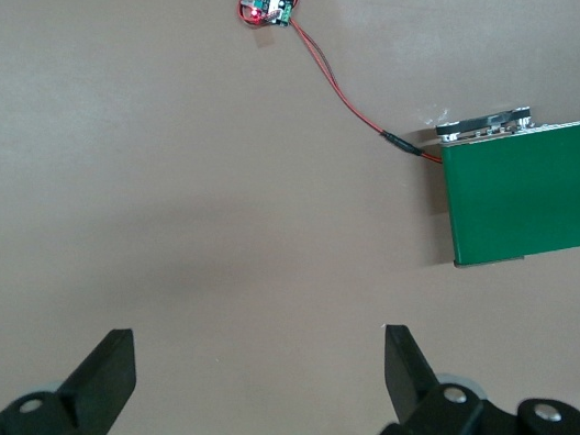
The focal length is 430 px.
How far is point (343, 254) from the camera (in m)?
0.60
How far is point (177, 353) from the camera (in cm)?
63.2
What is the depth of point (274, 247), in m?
0.60
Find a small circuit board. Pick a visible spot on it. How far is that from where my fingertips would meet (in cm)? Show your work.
Where the fingertips would meet: at (262, 336), depth ≈ 16.4 cm
Small circuit board: at (271, 7), depth ≈ 53.7 cm
Ahead = object depth - fingertip depth = 53.7 - 16.4 = 37.3 cm
Right of the fingertips ≈ -1.2 cm
Down from the fingertips ≈ -27.6 cm
Distance = sqrt(ahead^2 + right^2 + down^2) = sqrt(37.3^2 + (-1.2)^2 + (-27.6)^2) = 46.4 cm
